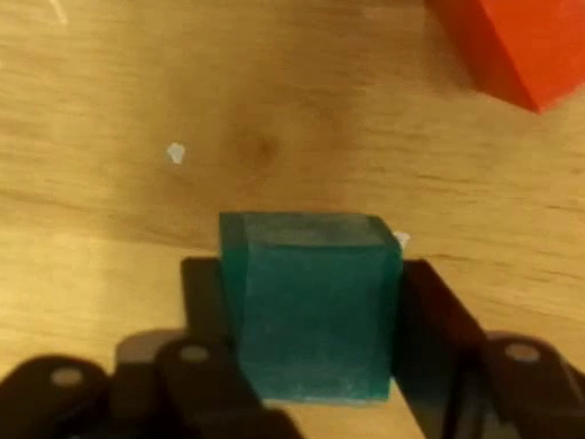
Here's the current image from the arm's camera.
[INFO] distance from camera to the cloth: can't see any cloth
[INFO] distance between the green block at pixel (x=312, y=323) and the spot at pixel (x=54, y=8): 12.6 centimetres
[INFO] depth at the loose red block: 21.3 centimetres
